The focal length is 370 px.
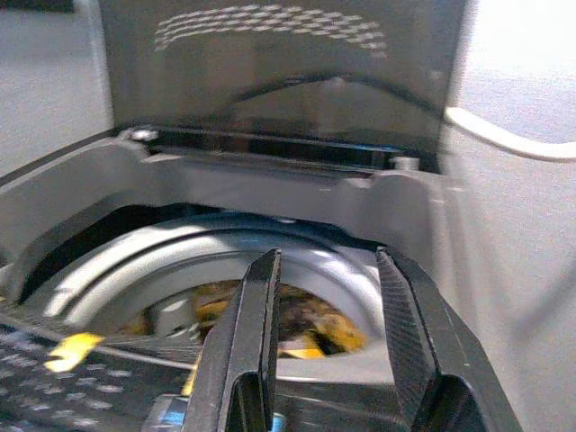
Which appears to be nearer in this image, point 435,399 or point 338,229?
point 435,399

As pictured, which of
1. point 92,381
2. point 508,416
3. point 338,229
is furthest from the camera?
point 338,229

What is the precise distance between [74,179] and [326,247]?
32.5cm

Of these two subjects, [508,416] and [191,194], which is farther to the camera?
[191,194]

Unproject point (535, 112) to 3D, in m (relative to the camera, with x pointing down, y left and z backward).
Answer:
(-0.131, -0.326, -0.478)

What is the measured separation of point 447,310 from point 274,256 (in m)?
0.046

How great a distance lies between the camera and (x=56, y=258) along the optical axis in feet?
1.396

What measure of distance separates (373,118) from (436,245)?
0.579ft

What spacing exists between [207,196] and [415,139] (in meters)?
0.269

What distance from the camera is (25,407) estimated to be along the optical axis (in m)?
0.165

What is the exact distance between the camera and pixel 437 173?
37.5cm

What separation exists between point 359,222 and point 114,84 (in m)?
0.360

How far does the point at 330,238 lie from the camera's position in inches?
18.83

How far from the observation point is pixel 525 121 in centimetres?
48.5

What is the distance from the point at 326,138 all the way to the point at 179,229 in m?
0.247

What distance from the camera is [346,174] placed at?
1.357ft

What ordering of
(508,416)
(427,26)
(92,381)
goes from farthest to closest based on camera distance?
(427,26), (92,381), (508,416)

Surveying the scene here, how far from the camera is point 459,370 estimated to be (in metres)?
0.066

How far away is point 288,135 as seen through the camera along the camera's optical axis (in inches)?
17.69

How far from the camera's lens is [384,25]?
0.372m

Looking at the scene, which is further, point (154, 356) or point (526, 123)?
point (526, 123)

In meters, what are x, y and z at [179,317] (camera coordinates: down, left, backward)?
(0.164, 0.169, -0.564)

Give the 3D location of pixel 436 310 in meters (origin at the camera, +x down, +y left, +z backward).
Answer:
(0.021, -0.032, -0.078)
